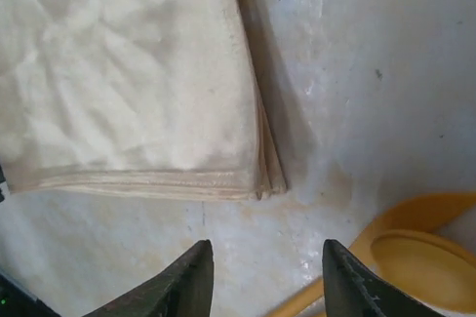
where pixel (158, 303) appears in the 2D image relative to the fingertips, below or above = below
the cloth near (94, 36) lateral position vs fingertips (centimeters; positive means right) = -8.5
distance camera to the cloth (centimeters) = 20.1
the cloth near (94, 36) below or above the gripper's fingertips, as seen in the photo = above
